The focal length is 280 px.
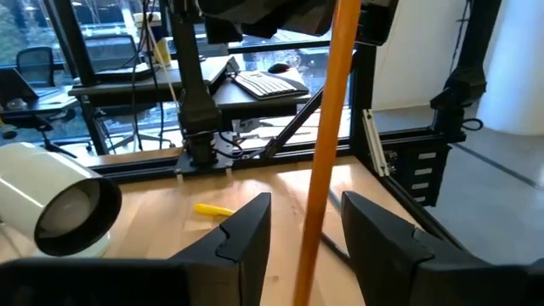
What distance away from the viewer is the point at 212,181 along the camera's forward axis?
0.592 metres

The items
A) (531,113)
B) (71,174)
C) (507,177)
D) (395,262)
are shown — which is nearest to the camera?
(395,262)

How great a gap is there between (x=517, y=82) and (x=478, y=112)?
0.396 metres

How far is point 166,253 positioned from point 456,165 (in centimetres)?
238.6

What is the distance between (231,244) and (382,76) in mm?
3271

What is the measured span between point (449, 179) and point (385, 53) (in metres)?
1.534

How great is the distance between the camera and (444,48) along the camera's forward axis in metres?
2.924

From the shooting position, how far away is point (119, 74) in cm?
89.6

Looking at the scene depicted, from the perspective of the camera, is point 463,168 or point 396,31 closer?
point 463,168

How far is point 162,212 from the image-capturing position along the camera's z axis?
50.5cm

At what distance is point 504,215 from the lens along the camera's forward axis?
1.625 metres

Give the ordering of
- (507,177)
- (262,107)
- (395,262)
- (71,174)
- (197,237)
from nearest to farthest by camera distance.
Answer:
(395,262)
(71,174)
(197,237)
(262,107)
(507,177)

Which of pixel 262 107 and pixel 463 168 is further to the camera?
pixel 463 168

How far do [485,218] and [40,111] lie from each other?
2645 mm

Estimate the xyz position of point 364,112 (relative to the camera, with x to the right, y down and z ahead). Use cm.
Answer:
(19.8, -9.6, 60.7)

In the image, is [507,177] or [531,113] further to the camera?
[531,113]

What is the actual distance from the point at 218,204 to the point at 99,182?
0.650 feet

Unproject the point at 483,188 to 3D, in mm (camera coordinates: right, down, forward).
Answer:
(1433, 222, 1871)

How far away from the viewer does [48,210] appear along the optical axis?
13.38 inches

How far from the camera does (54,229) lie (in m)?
0.352

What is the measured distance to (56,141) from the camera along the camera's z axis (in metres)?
2.603

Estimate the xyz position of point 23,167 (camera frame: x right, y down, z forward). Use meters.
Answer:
(-0.324, 0.014, 0.351)

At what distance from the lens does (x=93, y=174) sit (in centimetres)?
35.9
